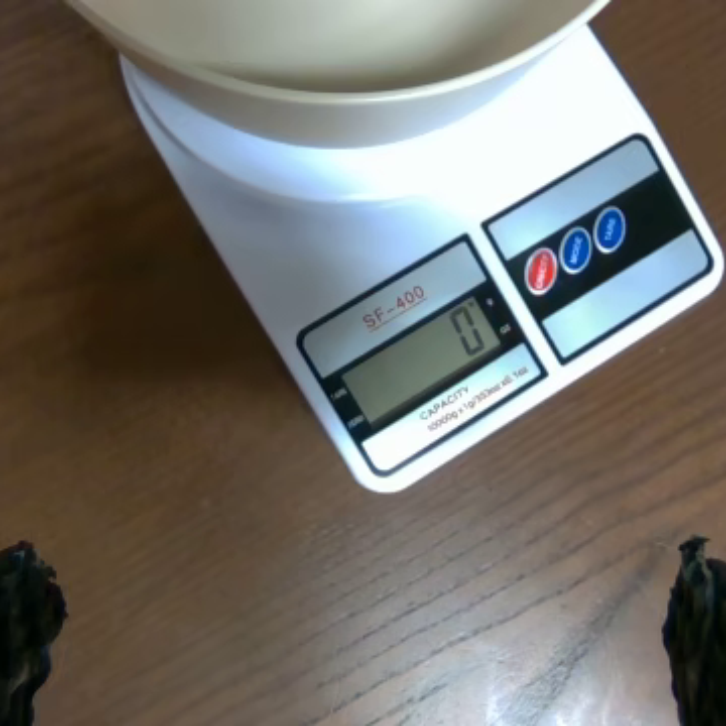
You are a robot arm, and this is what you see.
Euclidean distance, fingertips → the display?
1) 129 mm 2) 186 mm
1) 129 mm
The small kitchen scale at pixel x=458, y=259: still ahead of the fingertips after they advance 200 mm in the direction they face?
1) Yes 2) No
2) No
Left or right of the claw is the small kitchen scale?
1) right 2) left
1) right
